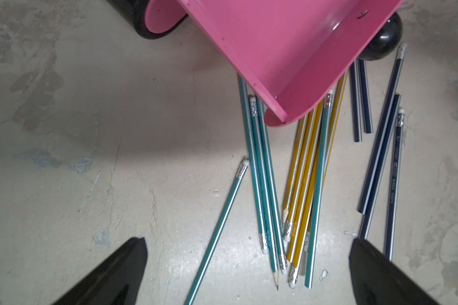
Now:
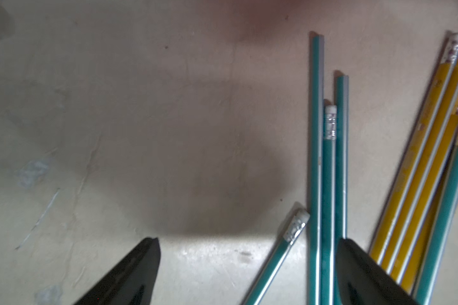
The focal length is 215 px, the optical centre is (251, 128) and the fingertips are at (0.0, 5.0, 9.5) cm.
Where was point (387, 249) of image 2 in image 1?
[296, 174]
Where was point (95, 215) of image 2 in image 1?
[123, 183]
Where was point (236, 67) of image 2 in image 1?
[195, 84]
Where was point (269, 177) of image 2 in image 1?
[223, 144]
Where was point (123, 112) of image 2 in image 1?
[133, 120]
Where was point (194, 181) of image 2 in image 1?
[180, 153]
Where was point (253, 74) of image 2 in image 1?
[206, 87]
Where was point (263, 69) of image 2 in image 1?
[211, 83]
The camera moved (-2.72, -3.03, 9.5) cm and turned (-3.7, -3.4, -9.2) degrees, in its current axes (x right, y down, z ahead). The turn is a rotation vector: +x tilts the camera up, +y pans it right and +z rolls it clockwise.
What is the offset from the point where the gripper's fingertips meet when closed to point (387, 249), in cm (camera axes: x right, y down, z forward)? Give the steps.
In image 1: (296, 174)
Lens distortion: small
With the camera's turn undone = (296, 174) rotated by (3.7, 3.4, 9.2) degrees = (302, 168)
Disparity in x = 302 - 387 = -85 px
Pixels from centre = 302 - 251 = 51 px
Depth = (focal length * move right - pixels from centre * move ahead) / disparity = (215 * (-2.72) - 51 * 9.5) / (-85) = (-584.8 - 484.5) / (-85) = -1069.3 / (-85) = 12.6 cm
Right of the camera ~ 8.0 cm
Down from the camera ~ 6.7 cm
Offset = (right, down, depth) - fingertips = (8.0, 6.7, 12.6) - (0.0, 5.0, 9.5) = (8.0, 1.7, 3.1) cm
Would closing now pinch that exact spot? no
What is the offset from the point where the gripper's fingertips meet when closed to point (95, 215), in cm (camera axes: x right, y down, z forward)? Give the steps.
In image 1: (123, 183)
Lens distortion: small
With the camera's turn undone = (123, 183) rotated by (3.7, 3.4, 9.2) degrees = (135, 148)
Disparity in y = 148 - 215 = -67 px
Pixels from centre = 148 - 128 = 20 px
Depth = (focal length * move down - pixels from centre * move ahead) / disparity = (215 * (-3.03) - 20 * 9.5) / (-67) = (-651.45 - 190) / (-67) = -841.45 / (-67) = 12.6 cm
Right of the camera ~ -9.2 cm
Down from the camera ~ 4.8 cm
Offset = (right, down, depth) - fingertips = (-9.2, 4.8, 12.6) - (0.0, 5.0, 9.5) = (-9.2, -0.2, 3.1) cm
Would closing now pinch that exact spot? no
